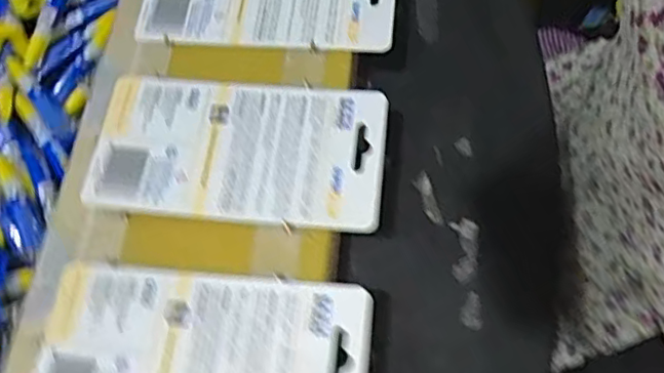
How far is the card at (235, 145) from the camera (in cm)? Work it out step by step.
Edges: (97, 139), (384, 165)
Real size ~ 17.2 cm
Size in pixels = sqrt((384 - 97)**2 + (165 - 139)**2) = 288 px
Focal length ~ 630 px
Distance = focal length * real size / size in pixels = 630 * 17.2 / 288 = 37.6 cm
